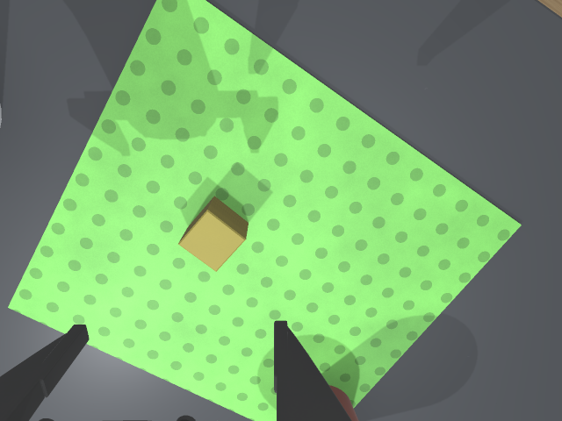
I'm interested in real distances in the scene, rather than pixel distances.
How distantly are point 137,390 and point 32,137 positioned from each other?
220 mm

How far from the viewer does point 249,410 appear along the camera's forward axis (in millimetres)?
320

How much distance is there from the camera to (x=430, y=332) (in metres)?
0.302

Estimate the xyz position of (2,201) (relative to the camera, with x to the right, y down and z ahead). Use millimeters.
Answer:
(-196, -6, 255)

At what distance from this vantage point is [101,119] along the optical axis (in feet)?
0.775

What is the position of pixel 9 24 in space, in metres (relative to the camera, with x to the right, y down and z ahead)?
(-0.164, -0.112, 0.219)

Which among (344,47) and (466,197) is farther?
(466,197)

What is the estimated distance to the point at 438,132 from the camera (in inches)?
9.75

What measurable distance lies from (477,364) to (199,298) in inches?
9.59

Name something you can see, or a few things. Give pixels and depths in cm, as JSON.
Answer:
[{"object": "block", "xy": [214, 234], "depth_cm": 23.1}]

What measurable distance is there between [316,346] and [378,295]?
0.221ft

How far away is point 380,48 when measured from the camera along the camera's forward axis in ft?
0.753

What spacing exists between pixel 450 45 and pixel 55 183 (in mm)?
278

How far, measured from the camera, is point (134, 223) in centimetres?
26.0

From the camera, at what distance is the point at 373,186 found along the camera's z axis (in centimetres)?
25.6

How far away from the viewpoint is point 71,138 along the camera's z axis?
24.2 centimetres

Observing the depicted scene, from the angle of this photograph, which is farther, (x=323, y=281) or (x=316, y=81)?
(x=323, y=281)
